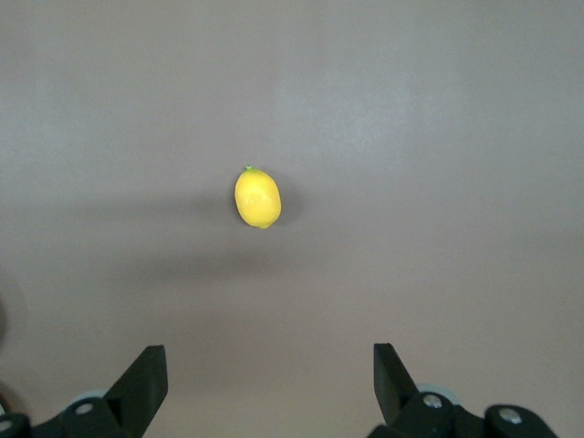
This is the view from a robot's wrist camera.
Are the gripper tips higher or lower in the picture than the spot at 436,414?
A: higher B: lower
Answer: A
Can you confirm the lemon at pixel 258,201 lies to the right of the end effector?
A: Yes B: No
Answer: B
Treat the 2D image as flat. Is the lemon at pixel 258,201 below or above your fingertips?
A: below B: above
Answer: B
